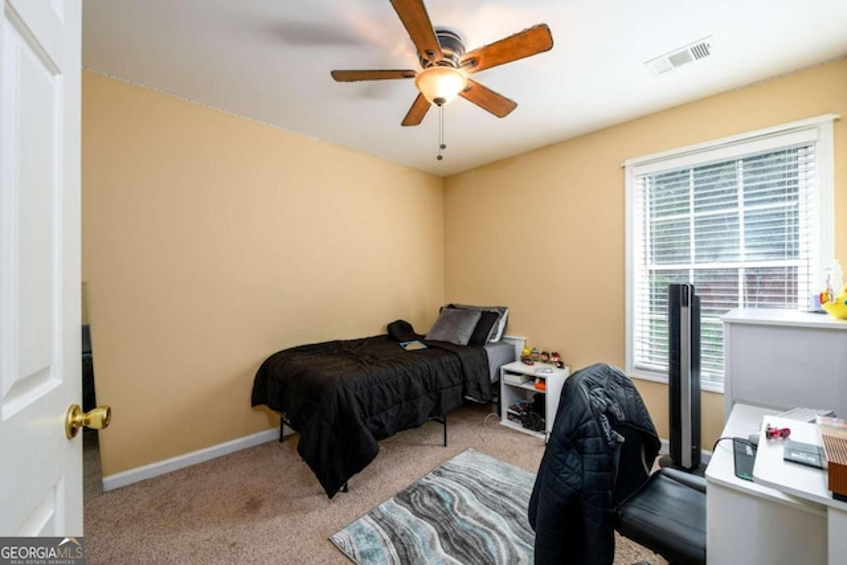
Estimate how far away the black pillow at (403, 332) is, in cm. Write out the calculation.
Opposite edges: (388, 336), (421, 336)
True span ≈ 33.6 cm
Span in the image = 421 - 388 = 33 px
Focal length ≈ 350 px
Depth = focal length × true span / span in the image = 350 × 33.6 / 33 = 356.4 cm
